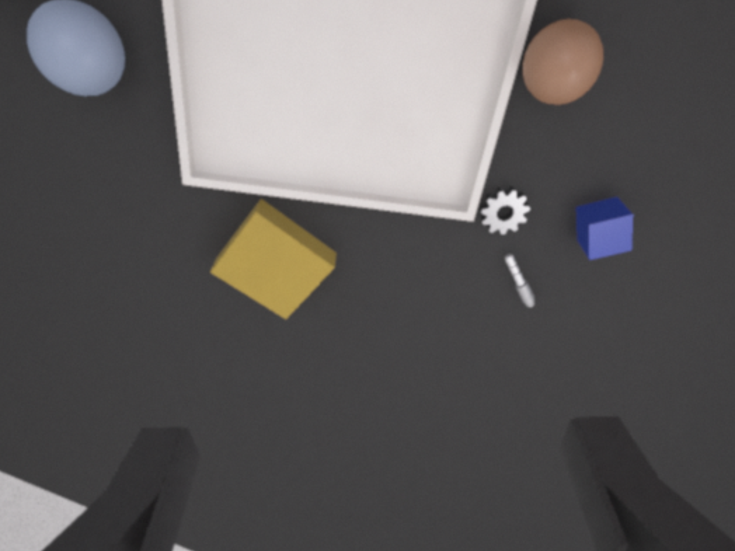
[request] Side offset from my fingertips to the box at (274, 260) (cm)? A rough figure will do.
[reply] 7cm left
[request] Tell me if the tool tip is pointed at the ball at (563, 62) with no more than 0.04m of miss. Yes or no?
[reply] no
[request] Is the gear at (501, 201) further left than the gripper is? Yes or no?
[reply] no
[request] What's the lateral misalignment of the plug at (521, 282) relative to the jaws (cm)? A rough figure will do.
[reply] 12cm right
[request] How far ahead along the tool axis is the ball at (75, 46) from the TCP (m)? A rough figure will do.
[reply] 0.23m
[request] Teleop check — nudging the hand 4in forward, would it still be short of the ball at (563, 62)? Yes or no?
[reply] yes
